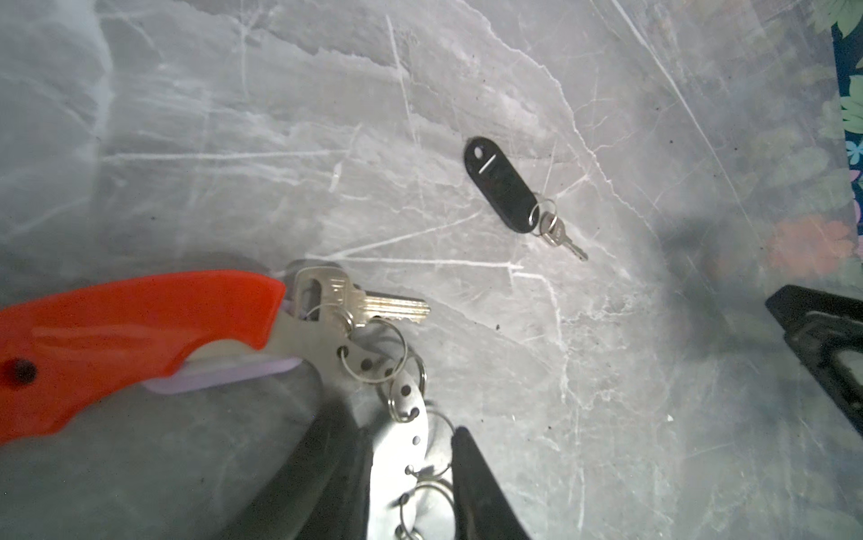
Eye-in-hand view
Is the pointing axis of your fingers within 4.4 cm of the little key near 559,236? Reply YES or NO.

NO

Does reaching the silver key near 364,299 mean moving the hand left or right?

Left, that's it.

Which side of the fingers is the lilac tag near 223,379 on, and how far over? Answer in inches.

Probably 2.3 in left.

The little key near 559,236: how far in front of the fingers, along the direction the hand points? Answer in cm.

The little key near 559,236: 8.5 cm.

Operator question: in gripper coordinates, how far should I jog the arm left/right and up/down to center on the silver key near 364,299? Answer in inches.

The gripper should go 0.7 in left and 1.1 in up.

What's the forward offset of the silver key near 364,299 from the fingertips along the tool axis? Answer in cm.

Estimated 3.6 cm.

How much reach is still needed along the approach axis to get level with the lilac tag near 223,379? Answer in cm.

Around 0.9 cm to go.

